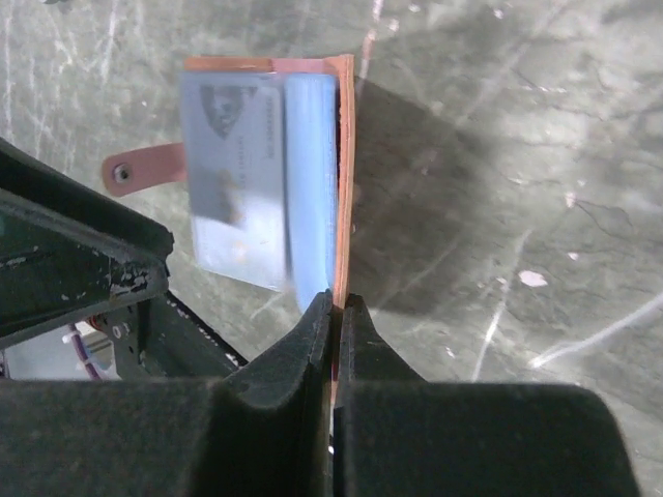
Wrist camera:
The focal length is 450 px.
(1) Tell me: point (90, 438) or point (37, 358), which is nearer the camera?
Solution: point (90, 438)
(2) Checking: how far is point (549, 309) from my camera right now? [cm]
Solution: 14.2cm
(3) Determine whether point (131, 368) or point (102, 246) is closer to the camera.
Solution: point (102, 246)
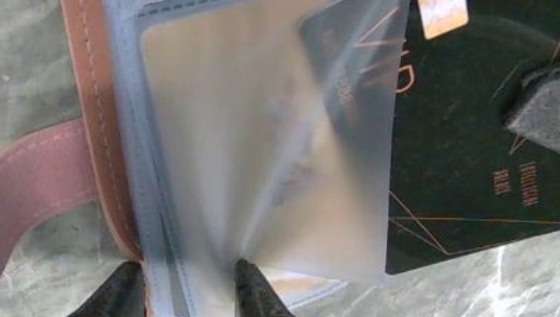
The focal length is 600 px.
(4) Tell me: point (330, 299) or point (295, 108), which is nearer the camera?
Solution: point (295, 108)
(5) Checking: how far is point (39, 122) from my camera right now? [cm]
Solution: 12.2cm
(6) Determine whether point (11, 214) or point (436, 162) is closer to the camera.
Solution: point (11, 214)
